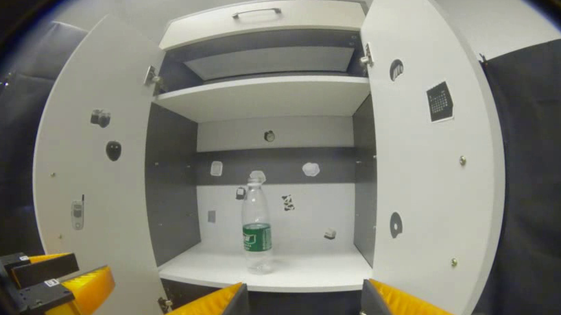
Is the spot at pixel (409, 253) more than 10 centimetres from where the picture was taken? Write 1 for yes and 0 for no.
1

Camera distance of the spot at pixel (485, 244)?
9.7 centimetres

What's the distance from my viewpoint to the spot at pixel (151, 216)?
42.4 centimetres

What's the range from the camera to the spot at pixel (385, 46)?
29.8 centimetres

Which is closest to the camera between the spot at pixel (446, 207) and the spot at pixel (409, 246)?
the spot at pixel (446, 207)

